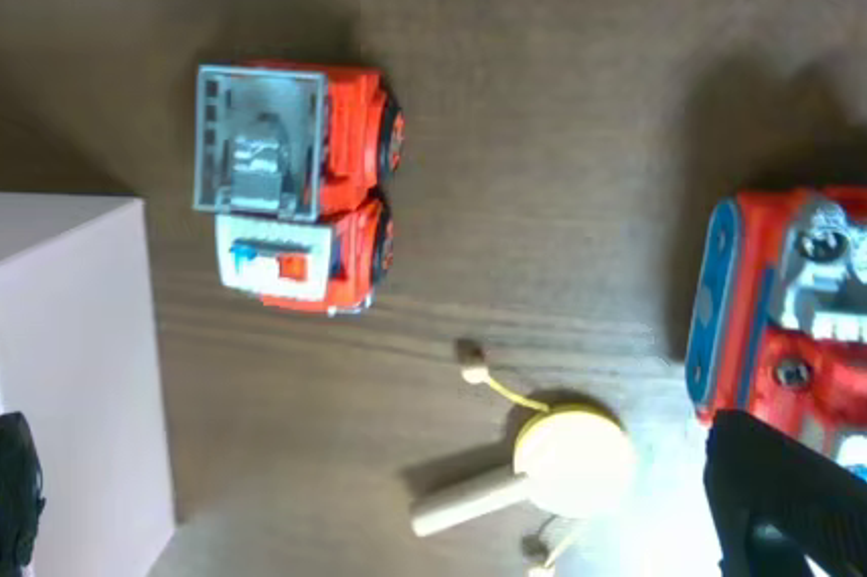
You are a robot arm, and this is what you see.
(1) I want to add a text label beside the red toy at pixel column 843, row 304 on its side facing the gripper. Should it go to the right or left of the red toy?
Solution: left
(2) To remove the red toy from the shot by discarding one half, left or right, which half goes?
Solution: right
